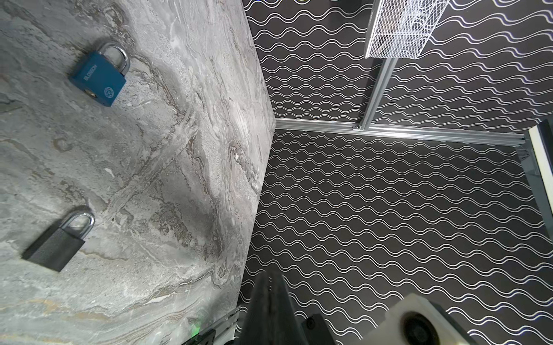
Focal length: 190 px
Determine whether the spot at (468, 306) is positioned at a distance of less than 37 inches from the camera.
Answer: yes
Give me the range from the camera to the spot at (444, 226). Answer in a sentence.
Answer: The spot at (444, 226) appears at a camera distance of 25.3 inches.
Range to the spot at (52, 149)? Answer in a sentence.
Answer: The spot at (52, 149) sits 6.8 inches from the camera.
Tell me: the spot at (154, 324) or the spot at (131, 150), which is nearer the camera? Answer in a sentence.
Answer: Comparing the spot at (154, 324) with the spot at (131, 150), the nearer to the camera is the spot at (131, 150).
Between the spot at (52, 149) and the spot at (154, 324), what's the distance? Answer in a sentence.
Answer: The real-world distance between the spot at (52, 149) and the spot at (154, 324) is approximately 11.5 inches.
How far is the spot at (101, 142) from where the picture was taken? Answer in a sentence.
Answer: Seen from the camera, the spot at (101, 142) lies at a depth of 8.3 inches.
